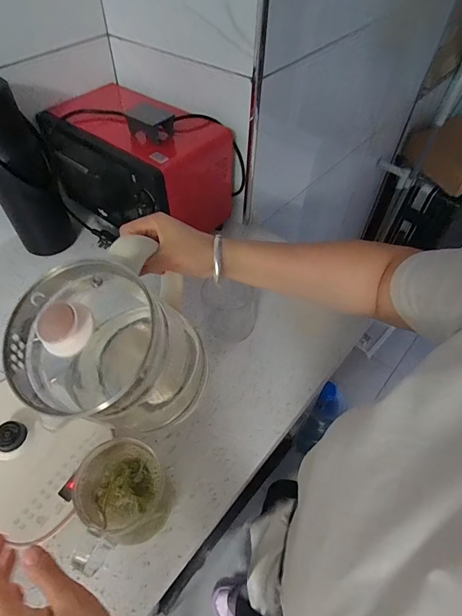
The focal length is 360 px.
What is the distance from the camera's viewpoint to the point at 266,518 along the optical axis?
1.481 ft

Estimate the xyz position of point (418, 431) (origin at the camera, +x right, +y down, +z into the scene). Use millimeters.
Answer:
(123, 83, 237)

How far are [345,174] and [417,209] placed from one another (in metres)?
0.37

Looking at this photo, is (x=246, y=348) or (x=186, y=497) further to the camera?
(x=246, y=348)

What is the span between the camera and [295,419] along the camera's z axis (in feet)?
1.68

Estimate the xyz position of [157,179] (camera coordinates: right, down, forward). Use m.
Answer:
(-0.117, -0.199, 0.568)

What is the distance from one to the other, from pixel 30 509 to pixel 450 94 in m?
1.85

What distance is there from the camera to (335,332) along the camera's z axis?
2.062ft

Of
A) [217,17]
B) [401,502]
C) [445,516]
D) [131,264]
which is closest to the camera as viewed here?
[445,516]

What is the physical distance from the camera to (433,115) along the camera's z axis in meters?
1.52

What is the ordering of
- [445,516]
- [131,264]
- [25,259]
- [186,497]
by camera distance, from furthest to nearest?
[25,259]
[186,497]
[131,264]
[445,516]

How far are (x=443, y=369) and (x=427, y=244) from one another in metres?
1.60

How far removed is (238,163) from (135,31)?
0.30m

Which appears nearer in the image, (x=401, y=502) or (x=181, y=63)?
(x=401, y=502)

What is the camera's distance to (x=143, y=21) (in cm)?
65.5

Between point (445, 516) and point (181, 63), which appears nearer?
point (445, 516)

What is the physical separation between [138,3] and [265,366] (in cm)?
65.7

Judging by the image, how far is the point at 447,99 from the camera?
1.50 m

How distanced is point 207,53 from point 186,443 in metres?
0.61

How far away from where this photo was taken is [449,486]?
199 millimetres

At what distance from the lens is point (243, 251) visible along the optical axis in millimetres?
396

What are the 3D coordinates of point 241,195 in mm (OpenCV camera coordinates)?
(21, -228, 752)

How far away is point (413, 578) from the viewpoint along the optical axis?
18.7 centimetres
